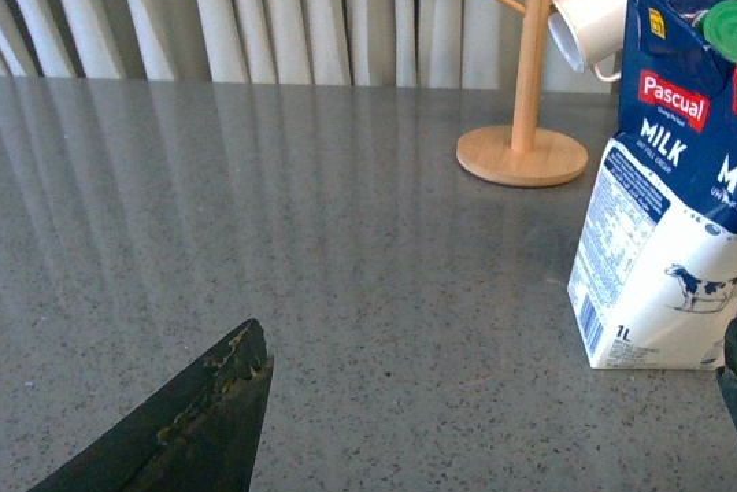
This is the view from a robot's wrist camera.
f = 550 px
**Question:** Splitting the photo down the middle, which half would be safe to throw away if the wooden mug tree at (x=526, y=155) is needed, left or right?
**Answer:** left

**Question:** Of the green cap at (x=736, y=26) and the wooden mug tree at (x=526, y=155), is the green cap at (x=736, y=26) the one that isn't nearer the camera?
**Answer:** no

**Question:** If the gripper traveled in a straight line from the camera to each object, which trip would be shorter, the wooden mug tree at (x=526, y=155) or the green cap at (x=736, y=26)?
**Answer:** the green cap

**Question:** Without any mirroring error, which side of the gripper does the cup at (x=588, y=22) show up on in the camera image, right or left?
**Answer:** right

**Question:** To slide the cup at (x=588, y=22) to the horizontal centre of the photo, which way should it move, right or left?
**Answer:** left

**Question:** To set a block down between the wooden mug tree at (x=526, y=155) and the green cap at (x=736, y=26) in the image, which side of the wooden mug tree at (x=526, y=155) should it go on, left or right?
**Answer:** right

